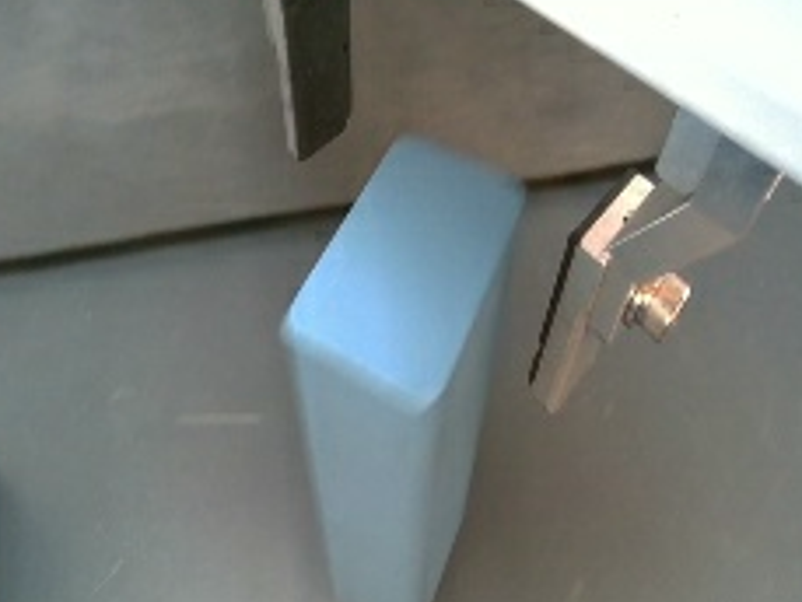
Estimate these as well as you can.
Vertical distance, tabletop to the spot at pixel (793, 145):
127 millimetres
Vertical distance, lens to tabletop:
166 millimetres
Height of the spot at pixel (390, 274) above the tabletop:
100 millimetres
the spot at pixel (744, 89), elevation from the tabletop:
129 millimetres
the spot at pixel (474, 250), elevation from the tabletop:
100 millimetres
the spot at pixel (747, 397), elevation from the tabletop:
0 millimetres
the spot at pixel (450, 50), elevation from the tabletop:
41 millimetres
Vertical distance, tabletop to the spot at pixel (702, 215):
104 millimetres
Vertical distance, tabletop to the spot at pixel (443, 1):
52 millimetres
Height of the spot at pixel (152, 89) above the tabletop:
41 millimetres
